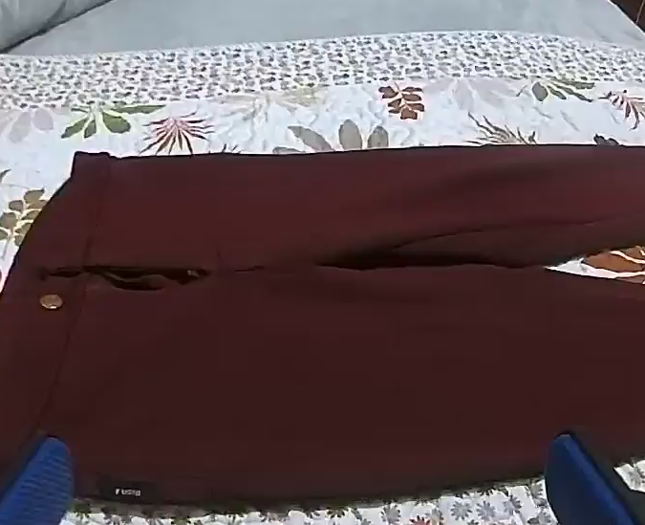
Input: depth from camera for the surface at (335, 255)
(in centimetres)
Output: 46.4 cm
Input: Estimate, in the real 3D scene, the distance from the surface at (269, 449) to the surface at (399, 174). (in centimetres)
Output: 29.8 cm
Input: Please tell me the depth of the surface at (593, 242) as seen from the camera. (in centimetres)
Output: 49.5 cm
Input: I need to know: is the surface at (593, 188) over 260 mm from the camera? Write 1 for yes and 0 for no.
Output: 1
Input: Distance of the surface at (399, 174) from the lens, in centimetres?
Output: 54.7 cm
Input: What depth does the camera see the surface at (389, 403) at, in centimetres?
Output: 37.8 cm
